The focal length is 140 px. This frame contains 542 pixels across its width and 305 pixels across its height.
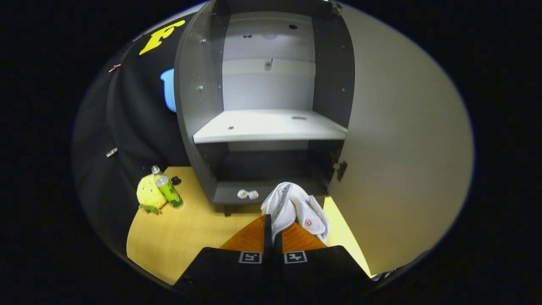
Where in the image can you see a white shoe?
(296, 207)

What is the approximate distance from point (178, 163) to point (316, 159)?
0.667 meters

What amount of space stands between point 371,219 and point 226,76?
620mm

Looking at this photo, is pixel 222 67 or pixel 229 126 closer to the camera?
pixel 229 126

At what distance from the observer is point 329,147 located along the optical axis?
37.0 cm

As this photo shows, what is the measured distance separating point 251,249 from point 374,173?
0.233m

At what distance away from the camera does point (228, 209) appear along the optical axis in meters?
0.391

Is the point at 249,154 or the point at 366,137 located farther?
the point at 249,154

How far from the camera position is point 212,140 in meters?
0.242

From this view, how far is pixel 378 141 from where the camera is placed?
187mm

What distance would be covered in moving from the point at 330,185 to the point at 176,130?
2.189 ft

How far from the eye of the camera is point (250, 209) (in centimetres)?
42.9

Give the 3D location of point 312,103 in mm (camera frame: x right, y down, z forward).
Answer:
(150, -247, 500)

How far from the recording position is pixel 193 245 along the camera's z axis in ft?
0.911

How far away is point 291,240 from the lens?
3.57 inches

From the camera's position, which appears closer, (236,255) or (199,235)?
(236,255)

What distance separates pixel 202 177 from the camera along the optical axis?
0.908 feet

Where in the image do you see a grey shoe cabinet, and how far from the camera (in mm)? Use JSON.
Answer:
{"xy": [199, 127], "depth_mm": 264}

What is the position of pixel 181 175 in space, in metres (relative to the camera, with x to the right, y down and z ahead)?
(-0.441, 0.095, 0.548)
